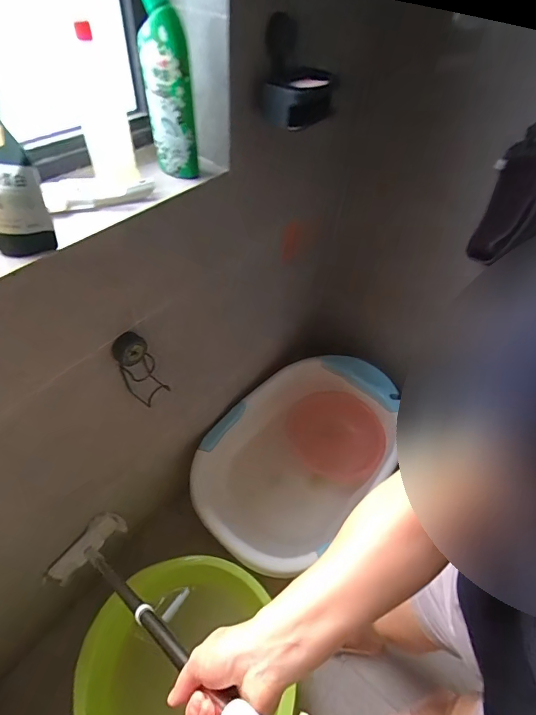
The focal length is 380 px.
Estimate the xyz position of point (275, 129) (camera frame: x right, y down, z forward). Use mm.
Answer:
(14, -409, 683)

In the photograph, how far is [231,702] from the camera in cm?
31.5

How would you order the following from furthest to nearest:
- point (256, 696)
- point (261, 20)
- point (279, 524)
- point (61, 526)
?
1. point (279, 524)
2. point (61, 526)
3. point (261, 20)
4. point (256, 696)

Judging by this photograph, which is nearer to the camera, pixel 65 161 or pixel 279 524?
pixel 65 161

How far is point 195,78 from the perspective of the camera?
0.601 meters

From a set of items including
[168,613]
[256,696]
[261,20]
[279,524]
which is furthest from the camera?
[279,524]

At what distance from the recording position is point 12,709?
877mm

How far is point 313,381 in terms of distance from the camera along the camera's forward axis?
1.389m

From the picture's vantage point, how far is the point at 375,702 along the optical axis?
968 millimetres

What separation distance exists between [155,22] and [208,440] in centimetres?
98.9

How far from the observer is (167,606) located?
944mm

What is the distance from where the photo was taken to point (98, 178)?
0.576 m

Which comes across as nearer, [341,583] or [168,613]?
[341,583]

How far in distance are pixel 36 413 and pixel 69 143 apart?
1.387 feet

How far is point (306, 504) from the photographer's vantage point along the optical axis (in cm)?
121.9

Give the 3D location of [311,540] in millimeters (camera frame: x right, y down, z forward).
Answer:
(129, 543, 1151)

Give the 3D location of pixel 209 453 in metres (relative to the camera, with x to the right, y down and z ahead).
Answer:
(-0.179, 0.292, 1.172)

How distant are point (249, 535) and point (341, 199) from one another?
0.954 meters

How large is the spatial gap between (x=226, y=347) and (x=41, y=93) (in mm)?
684

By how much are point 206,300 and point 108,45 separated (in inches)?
21.17

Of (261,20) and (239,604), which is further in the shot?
(239,604)

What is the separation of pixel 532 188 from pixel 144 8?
78.1 cm

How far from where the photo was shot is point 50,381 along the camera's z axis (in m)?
0.591
